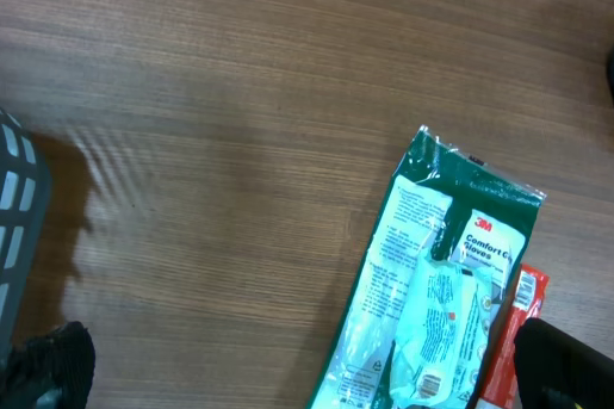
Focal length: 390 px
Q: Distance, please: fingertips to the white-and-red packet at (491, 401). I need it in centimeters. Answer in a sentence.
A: Measured from the fingertips, the white-and-red packet at (491, 401) is 29.7 cm away.
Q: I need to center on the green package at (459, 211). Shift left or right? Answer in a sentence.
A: Relative to the end effector, the green package at (459, 211) falls on the right.
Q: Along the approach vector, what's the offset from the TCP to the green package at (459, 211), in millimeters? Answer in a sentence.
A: The forward distance from the fingertips along the gripper's pointing direction to the green package at (459, 211) is 220 mm.
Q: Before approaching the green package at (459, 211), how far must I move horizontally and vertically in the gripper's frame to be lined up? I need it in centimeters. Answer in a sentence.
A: Aligning the claw with the green package at (459, 211) in the tool frame takes 12.3 cm right and 7.5 cm down.
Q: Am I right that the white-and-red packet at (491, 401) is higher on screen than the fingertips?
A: No.
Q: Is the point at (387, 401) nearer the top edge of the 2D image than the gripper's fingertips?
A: No.
